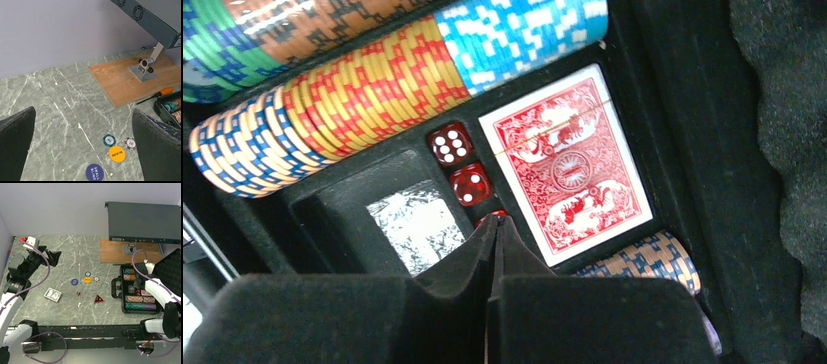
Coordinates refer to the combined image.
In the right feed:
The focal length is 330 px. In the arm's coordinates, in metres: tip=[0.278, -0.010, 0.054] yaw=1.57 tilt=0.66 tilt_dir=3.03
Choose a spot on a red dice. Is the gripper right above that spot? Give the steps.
Red dice: at (470, 184)
Spot straight below the gripper: (495, 203)
Offset right in the picture ≈ -0.013 m
Offset up in the picture ≈ 0.012 m
Picture right, in the arm's axes = (cos(yaw), sin(yaw)) = (cos(1.57), sin(1.57)) = (0.001, 1.000)
Picture up, in the arm's axes = (-sin(yaw), cos(yaw)) = (-1.000, 0.001)
Move = offset right × picture right + offset up × picture up = -0.013 × (0.001, 1.000) + 0.012 × (-1.000, 0.001) = (-0.012, -0.013) m
Target = tip + move = (0.278, -0.010) + (-0.012, -0.013) = (0.266, -0.023) m
Length of the move = √((-0.012)² + (-0.013)²) = 0.018 m
Lined up (within 0.02 m)? 0.018 < 0.02, so yes
